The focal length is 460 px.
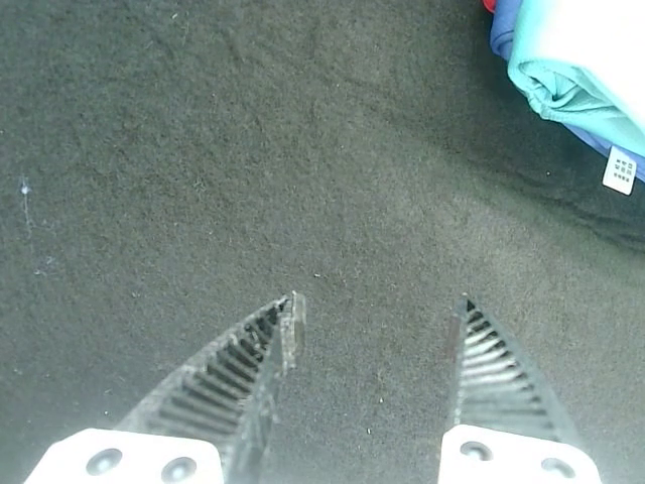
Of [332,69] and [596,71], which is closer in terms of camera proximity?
[596,71]

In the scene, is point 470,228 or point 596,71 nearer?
point 596,71

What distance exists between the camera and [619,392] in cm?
22.8

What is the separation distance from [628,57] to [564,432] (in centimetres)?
15.3

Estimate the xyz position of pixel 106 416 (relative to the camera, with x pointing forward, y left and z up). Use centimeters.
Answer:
(19.3, 8.9, -7.6)

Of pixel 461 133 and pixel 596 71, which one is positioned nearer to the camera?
pixel 596 71

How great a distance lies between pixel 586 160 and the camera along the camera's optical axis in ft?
0.76

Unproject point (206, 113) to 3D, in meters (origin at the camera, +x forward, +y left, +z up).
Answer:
(0.205, 0.050, 0.055)

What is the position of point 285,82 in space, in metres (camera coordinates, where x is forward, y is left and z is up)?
(0.211, 0.015, 0.071)

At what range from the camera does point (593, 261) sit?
0.23 m

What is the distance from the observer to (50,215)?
19.4 cm

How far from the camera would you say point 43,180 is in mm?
194

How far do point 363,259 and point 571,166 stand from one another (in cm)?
11.8

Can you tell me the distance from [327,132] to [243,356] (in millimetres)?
134

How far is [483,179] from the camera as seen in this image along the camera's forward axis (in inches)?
8.80

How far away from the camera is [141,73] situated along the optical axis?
202mm

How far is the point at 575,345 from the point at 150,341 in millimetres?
201

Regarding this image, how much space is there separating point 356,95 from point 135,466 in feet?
0.60

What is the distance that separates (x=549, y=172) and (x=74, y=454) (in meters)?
0.23

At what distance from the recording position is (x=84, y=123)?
198 mm

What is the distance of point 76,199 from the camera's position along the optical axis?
0.20m
